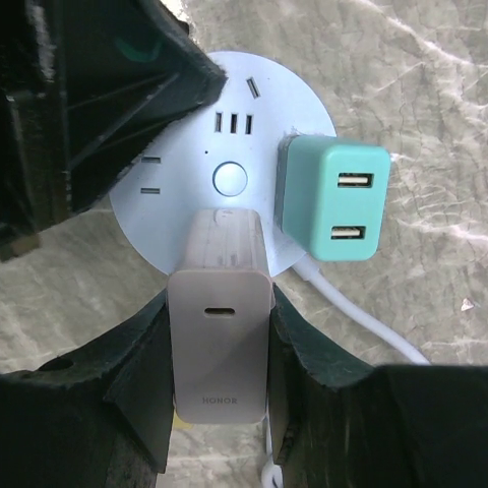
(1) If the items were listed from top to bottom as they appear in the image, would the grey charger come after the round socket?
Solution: yes
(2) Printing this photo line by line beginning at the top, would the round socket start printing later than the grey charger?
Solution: no
